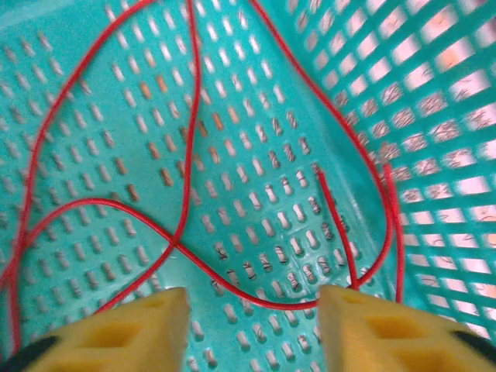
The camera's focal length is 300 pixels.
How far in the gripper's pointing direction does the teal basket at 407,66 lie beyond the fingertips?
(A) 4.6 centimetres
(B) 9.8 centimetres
(A)

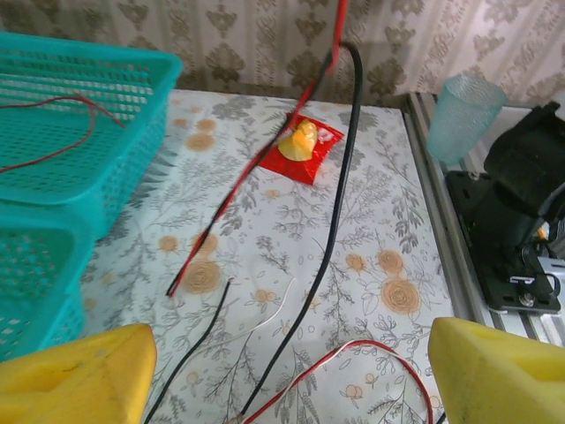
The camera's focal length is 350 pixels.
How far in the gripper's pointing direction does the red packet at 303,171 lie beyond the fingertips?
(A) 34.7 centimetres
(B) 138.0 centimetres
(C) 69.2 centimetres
(A)

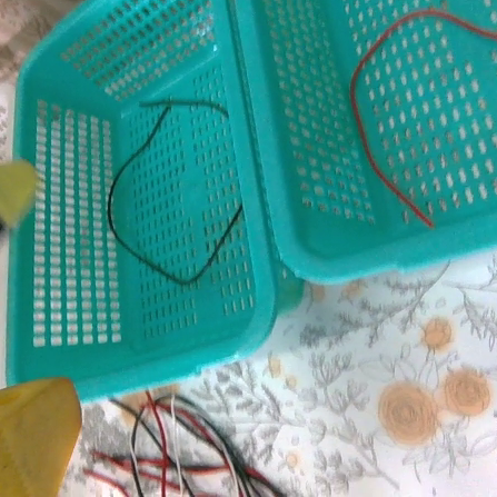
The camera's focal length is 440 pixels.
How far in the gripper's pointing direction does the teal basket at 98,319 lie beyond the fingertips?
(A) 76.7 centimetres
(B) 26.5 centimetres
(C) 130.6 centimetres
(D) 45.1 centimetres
(B)

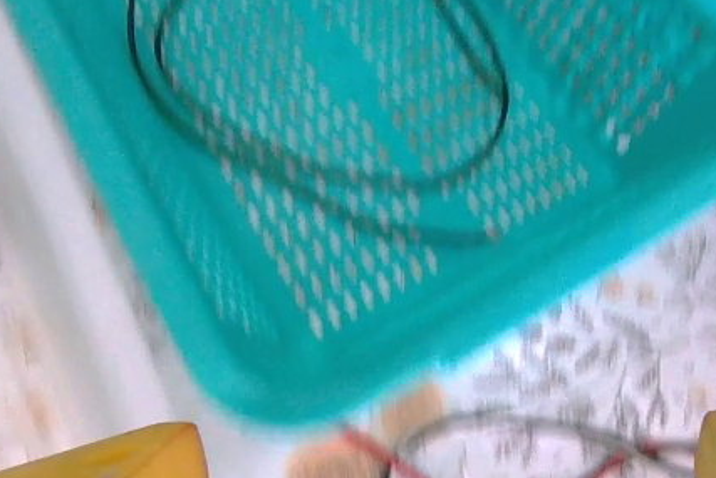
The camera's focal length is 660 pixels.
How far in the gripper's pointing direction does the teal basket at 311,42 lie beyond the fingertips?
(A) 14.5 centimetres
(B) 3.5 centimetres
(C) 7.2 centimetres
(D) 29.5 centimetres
(D)

